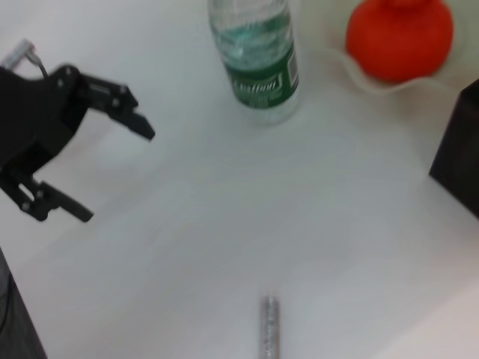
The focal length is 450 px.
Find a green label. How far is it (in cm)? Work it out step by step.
Position in the image: (263, 87)
Edges: (234, 90), (297, 72)
Span in pixels = √((297 − 234)² + (90 − 72)²) = 66 px
True span ≈ 5.4 cm
Depth = focal length × true span ÷ span in pixels = 450 × 5.4 ÷ 66 = 36.8 cm
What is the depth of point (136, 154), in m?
0.427
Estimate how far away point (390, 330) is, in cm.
32.1
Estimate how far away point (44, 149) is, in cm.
28.0
